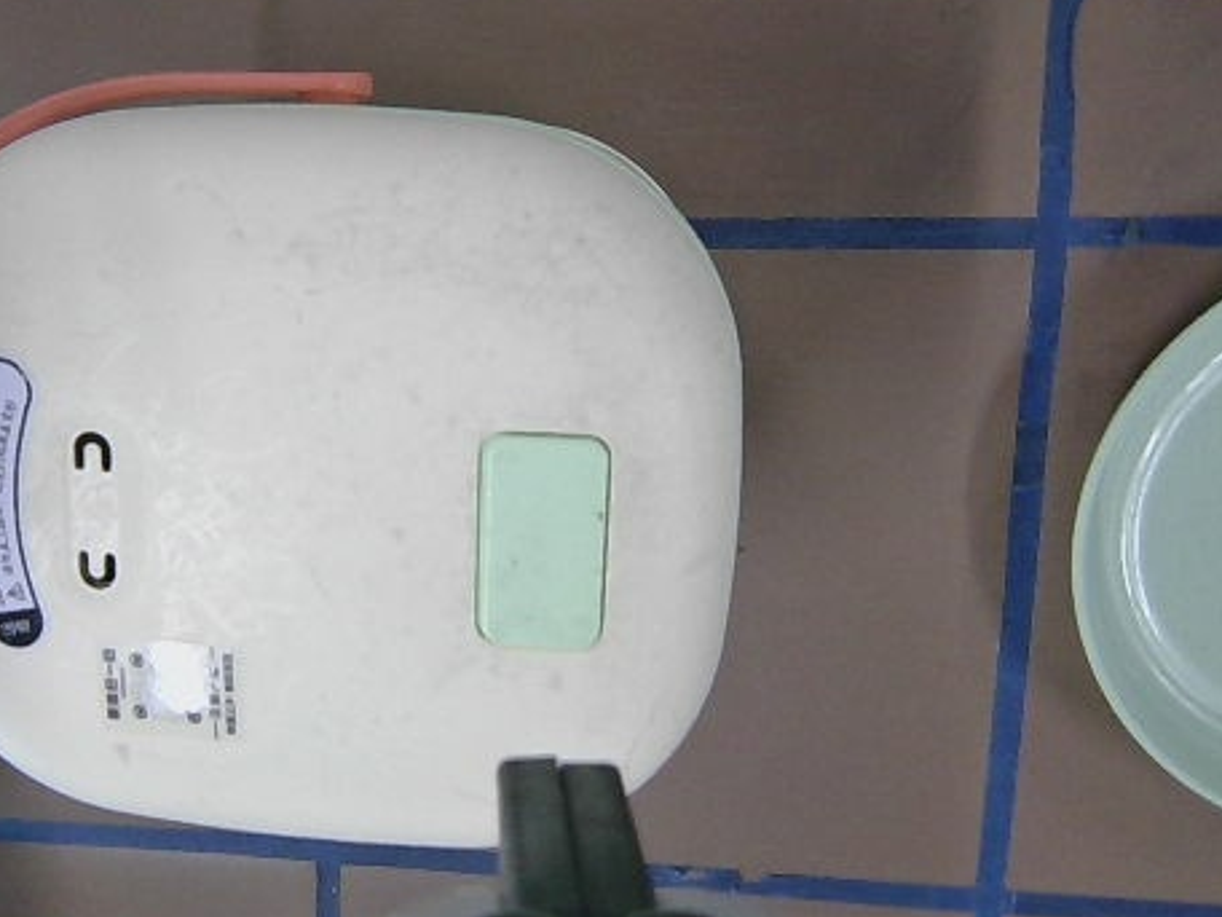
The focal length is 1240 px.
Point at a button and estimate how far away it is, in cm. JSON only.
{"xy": [542, 540], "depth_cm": 24.7}
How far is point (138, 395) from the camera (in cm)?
25.2
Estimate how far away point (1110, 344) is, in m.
0.399
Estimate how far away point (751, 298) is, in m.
0.413
